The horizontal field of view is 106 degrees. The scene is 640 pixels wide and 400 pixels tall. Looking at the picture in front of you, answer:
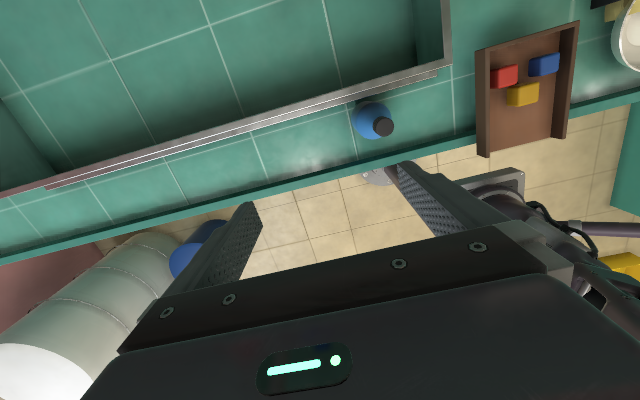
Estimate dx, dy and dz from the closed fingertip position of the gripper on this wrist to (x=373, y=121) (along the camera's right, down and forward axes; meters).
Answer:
(0.083, -0.126, 0.210)

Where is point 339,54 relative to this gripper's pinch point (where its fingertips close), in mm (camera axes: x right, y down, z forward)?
(34, -287, 296)

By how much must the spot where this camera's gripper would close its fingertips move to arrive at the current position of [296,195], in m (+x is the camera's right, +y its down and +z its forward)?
(-0.155, -0.026, 1.366)

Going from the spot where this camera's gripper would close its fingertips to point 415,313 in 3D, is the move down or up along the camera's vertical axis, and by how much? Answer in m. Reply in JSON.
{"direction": "down", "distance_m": 0.026}

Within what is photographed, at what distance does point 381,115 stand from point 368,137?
0.178 ft

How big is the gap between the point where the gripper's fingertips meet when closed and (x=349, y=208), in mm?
1412

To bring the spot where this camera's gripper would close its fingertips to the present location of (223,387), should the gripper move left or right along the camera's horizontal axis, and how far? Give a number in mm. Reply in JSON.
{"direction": "left", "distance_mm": 24}

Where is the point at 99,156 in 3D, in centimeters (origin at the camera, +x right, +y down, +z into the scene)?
(-52.1, -10.3, 57.1)

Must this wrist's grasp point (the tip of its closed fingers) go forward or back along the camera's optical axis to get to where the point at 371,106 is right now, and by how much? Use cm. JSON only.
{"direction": "forward", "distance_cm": 23.6}

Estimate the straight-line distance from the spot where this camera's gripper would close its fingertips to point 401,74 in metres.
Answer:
0.315

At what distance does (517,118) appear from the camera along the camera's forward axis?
1.589 ft

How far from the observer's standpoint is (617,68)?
0.485 meters

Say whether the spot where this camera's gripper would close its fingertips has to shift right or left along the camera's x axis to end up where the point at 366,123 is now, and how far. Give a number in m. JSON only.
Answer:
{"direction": "right", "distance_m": 0.075}

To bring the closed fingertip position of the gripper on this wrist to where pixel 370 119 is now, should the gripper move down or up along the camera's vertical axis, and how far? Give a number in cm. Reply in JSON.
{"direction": "up", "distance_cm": 13.2}

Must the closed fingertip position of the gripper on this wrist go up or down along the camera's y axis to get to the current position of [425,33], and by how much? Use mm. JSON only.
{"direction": "up", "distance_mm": 288}

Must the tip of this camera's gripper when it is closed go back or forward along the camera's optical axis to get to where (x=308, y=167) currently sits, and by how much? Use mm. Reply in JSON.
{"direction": "forward", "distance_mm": 389}

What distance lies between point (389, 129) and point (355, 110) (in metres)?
0.142

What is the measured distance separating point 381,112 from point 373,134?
3.8 cm

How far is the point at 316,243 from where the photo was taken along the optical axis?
1.695 metres

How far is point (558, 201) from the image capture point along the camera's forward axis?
1.543m
